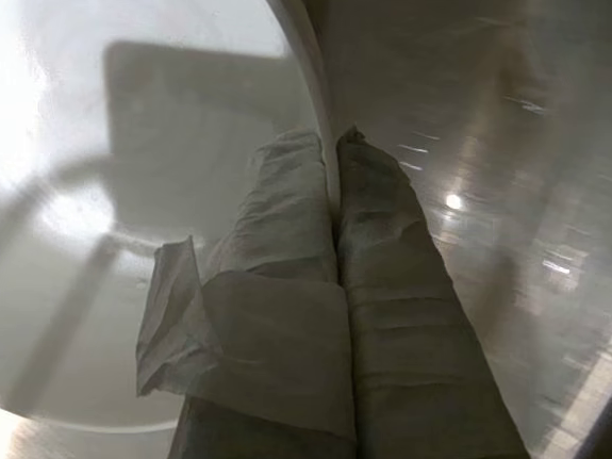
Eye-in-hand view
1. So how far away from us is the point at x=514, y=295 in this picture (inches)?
about 11.4in
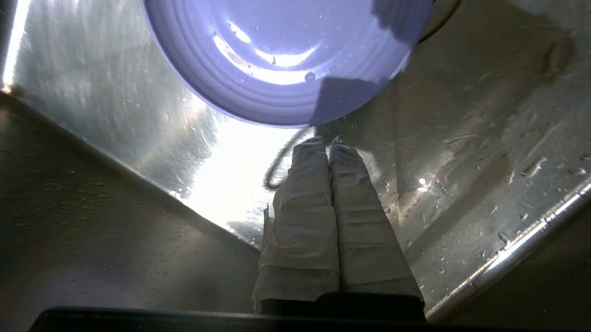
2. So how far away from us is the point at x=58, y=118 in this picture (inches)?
about 10.8in
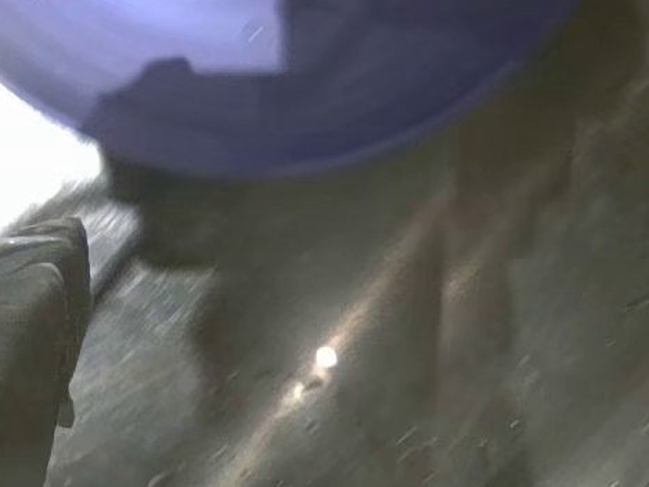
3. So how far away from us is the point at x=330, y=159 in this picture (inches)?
about 9.6in
